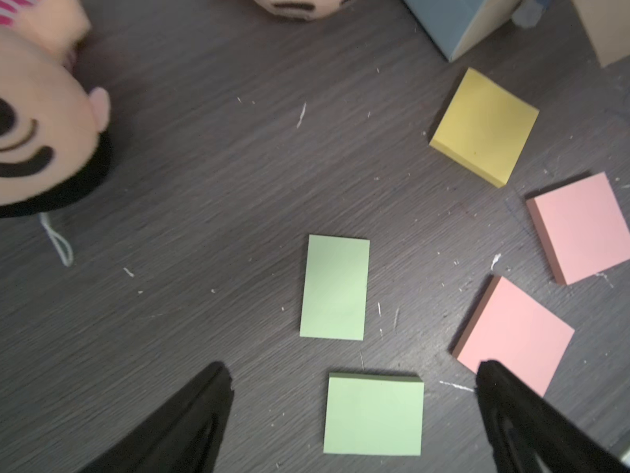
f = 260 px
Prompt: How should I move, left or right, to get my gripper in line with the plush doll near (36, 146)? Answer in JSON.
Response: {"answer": "left"}

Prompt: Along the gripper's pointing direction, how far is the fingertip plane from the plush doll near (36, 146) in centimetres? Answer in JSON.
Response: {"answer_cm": 9.9}

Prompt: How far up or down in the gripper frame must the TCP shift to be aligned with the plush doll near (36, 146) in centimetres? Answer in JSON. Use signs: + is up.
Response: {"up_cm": 5.7}

